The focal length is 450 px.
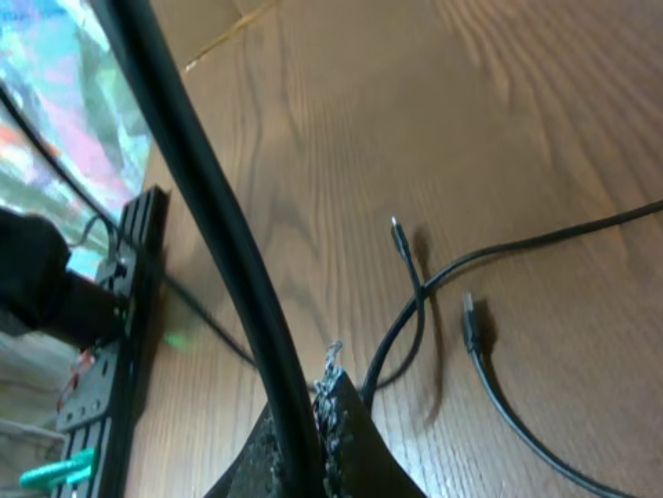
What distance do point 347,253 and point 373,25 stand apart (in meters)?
0.324

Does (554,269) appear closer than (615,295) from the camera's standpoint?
No

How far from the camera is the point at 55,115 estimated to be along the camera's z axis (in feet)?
2.822

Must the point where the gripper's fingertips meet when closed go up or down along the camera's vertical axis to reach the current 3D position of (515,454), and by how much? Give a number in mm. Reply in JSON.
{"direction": "down", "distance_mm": 68}

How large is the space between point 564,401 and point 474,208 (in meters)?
0.139

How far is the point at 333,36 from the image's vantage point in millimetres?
574

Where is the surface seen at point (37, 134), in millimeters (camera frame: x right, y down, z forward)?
(-605, -235, 882)

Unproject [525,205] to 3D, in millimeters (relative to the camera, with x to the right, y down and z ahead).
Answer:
(127, -29, 301)

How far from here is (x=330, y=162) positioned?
436mm

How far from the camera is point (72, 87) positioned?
82.8 centimetres

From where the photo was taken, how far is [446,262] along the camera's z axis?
309 mm

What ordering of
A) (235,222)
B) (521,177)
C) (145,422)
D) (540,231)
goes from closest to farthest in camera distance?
(235,222) < (540,231) < (521,177) < (145,422)

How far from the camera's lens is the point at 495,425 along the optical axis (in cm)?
24.0

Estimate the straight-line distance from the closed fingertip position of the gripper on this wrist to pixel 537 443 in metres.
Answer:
0.180

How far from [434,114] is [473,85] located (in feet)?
0.130

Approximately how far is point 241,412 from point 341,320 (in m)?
0.102

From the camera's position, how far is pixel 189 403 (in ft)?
1.186

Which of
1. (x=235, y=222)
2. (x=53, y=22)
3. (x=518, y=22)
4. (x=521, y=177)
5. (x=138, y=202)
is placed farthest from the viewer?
(x=53, y=22)

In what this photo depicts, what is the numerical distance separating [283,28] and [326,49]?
0.499 ft

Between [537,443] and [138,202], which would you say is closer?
[537,443]

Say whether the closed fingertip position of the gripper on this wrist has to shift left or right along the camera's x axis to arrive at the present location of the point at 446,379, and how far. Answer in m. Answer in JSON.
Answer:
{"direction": "right", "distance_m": 0.073}

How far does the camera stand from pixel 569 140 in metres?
0.311

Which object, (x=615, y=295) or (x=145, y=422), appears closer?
(x=615, y=295)

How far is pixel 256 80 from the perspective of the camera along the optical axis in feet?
2.048

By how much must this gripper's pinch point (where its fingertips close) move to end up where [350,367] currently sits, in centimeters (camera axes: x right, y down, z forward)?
(1.8, 4.5, 20.8)

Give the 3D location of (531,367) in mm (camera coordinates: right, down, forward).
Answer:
(107, 64, 247)

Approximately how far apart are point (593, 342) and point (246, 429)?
0.227 m
